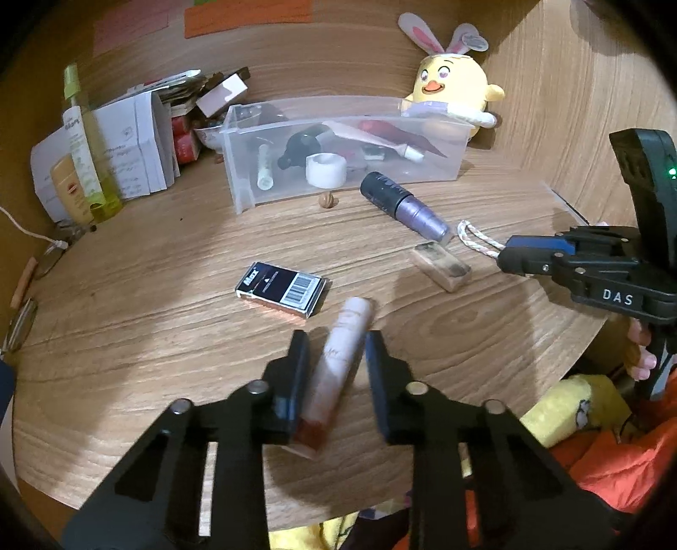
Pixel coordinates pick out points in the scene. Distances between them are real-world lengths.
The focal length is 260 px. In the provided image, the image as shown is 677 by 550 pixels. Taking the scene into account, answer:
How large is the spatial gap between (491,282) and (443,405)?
129 mm

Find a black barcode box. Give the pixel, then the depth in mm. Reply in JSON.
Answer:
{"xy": [282, 288], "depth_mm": 150}

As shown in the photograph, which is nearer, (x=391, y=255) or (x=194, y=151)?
(x=391, y=255)

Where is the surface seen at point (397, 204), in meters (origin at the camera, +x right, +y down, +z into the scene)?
(0.047, -0.055, 0.198)

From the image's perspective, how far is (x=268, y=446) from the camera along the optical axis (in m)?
0.09

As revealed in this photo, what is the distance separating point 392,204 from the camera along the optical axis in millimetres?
201

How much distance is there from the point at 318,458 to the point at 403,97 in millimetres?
577

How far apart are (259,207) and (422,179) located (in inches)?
6.92

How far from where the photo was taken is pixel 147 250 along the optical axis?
0.609 ft

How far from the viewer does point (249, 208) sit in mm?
226

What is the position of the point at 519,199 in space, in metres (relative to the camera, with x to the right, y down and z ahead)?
(0.234, -0.096, 0.267)

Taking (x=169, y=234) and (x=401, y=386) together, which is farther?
(x=169, y=234)

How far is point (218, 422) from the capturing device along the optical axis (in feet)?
0.21

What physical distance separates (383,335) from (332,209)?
5.05 inches

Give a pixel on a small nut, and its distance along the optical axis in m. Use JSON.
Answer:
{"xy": [328, 199], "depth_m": 0.221}

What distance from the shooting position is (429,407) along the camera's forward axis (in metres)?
0.07

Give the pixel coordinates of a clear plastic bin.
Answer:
[246,169]

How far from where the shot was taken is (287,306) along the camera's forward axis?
0.14 m

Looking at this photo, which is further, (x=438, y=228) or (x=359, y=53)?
(x=359, y=53)

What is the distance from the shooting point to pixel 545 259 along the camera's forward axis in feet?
0.43
